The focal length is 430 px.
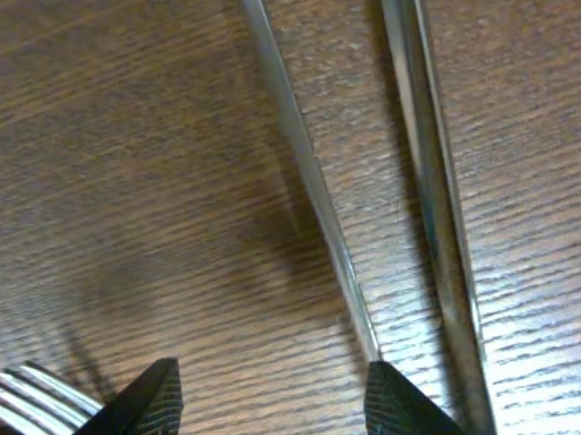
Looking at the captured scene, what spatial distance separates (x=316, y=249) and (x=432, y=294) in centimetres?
3.3

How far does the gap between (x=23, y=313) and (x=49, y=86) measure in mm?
61

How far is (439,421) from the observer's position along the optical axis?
0.218 ft

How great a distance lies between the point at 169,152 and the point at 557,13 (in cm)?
9.5

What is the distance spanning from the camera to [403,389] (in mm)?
77

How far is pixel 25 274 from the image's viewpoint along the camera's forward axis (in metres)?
0.110

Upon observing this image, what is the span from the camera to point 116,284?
111 mm

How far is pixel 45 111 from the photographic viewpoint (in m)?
0.102

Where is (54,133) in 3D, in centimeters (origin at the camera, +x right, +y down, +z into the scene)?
(-5.8, -2.1, 10.3)

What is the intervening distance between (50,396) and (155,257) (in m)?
0.052

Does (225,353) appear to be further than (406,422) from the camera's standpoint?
Yes

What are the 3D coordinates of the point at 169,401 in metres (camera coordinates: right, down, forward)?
(-0.025, 0.038, 0.086)

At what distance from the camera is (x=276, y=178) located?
10.6 centimetres

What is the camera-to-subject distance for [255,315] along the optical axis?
11.3 cm

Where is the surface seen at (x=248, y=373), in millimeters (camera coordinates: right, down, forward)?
(-12, 43, 117)

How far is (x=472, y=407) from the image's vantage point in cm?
12.0

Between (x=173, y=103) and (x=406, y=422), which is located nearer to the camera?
(x=406, y=422)

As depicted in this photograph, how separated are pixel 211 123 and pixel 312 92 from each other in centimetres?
2.5

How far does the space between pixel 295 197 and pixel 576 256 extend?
0.073 metres

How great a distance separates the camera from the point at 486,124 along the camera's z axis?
105 millimetres
